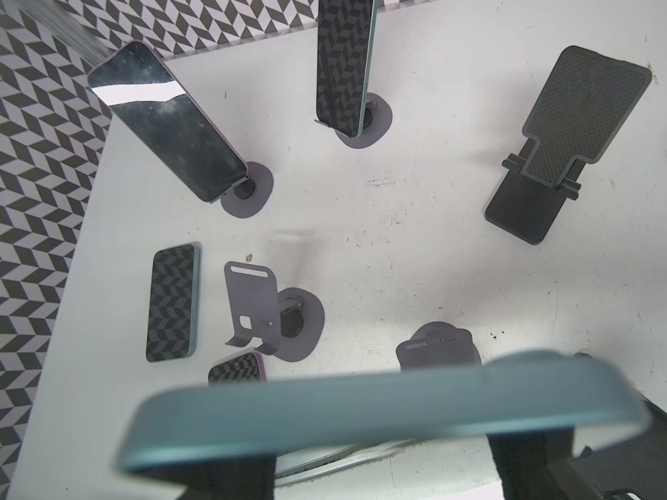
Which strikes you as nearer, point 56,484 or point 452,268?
point 452,268

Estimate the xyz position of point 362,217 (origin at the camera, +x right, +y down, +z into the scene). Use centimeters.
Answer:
(4.3, -3.9, 37.4)

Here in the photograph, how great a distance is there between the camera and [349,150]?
1.348 ft

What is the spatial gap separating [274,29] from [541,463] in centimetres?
63.7

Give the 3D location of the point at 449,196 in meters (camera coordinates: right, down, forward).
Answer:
(0.151, -0.063, 0.343)

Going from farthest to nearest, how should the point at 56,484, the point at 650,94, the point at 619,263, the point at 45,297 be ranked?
the point at 45,297, the point at 56,484, the point at 650,94, the point at 619,263

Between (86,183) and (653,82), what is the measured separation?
0.888 m

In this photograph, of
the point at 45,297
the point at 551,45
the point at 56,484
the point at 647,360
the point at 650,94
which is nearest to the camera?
the point at 647,360

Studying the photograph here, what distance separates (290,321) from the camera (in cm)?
35.2

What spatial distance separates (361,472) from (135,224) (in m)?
0.482

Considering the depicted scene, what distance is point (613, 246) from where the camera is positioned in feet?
0.871

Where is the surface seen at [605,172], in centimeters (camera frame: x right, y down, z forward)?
(31.8, -8.6, 28.8)

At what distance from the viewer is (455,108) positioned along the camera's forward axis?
1.227 ft

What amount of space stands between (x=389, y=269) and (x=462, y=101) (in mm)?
244

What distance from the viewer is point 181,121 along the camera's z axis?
35.1 centimetres

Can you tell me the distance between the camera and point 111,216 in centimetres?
52.7

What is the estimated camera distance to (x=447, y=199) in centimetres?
34.2

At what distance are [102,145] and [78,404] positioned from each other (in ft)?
1.433

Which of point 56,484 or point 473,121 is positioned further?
point 56,484

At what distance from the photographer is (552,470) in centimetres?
5.6

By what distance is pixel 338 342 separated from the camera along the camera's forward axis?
34.0cm

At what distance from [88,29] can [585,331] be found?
0.892 m

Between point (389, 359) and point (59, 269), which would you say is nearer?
point (389, 359)
